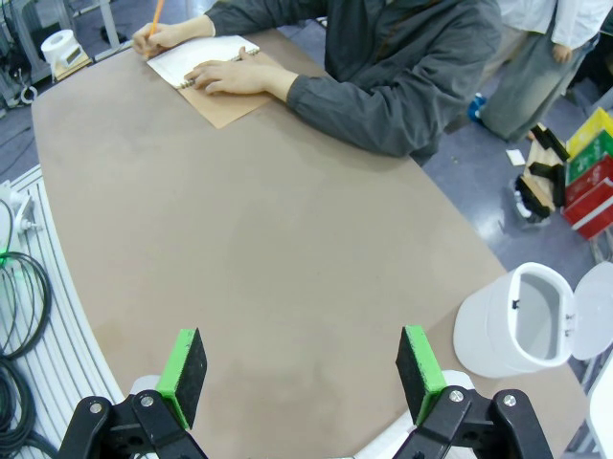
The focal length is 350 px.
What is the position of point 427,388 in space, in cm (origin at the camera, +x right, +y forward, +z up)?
(3.8, 9.6, -4.7)

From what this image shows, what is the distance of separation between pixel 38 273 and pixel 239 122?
501mm

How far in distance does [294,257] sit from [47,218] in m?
0.559

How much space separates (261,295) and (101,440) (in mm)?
393

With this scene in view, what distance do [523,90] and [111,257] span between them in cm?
202.5

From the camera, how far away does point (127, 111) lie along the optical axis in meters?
0.571

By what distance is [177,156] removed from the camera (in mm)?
541

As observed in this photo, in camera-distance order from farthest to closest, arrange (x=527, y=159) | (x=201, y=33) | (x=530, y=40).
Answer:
(x=527, y=159), (x=530, y=40), (x=201, y=33)

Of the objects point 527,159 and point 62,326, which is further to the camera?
point 527,159

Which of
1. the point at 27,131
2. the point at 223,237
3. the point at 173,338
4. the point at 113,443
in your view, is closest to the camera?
the point at 113,443

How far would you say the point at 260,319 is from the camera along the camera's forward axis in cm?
44.9

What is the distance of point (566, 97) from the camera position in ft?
8.248

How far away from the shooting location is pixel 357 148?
1.941 ft

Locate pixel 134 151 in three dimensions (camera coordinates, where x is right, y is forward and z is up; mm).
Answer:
(-296, 535, 149)

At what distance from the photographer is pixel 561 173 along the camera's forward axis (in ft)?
5.996

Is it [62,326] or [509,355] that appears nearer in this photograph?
[509,355]

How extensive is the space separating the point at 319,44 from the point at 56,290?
6.993 ft

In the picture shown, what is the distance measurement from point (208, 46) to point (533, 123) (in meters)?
1.928

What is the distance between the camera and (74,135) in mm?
535

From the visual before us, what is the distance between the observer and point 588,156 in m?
1.716

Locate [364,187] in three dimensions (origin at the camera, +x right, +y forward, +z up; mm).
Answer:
(94, 558, 82)

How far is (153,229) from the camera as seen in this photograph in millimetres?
482
